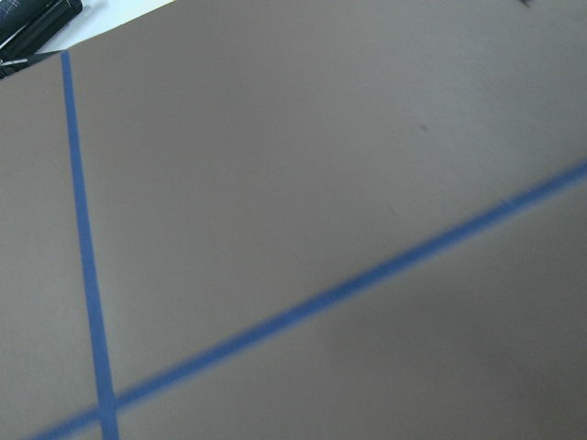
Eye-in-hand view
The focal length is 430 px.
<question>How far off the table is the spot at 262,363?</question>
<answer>0.0 cm</answer>
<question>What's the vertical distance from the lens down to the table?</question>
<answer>24.3 cm</answer>
